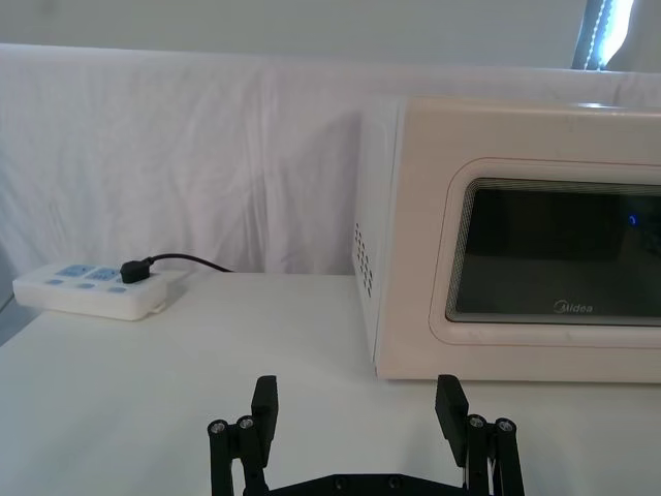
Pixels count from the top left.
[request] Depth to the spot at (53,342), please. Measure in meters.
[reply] 0.420 m
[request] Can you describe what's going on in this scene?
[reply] A pale pink microwave with a dark window sits on the right side of a white tabletop, and a white power strip with a black plug in it lies on the left. A white cloth hangs behind them. The black fingers of a gripper reach in from the bottom and aren't holding anything.
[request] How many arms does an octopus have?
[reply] Eight
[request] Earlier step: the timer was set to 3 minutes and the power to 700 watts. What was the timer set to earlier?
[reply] 3 minutes
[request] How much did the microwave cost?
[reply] Can't tell from the photo.
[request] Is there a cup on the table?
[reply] No, there isn't a cup on the table.
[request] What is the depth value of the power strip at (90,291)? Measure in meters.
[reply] 0.467 m
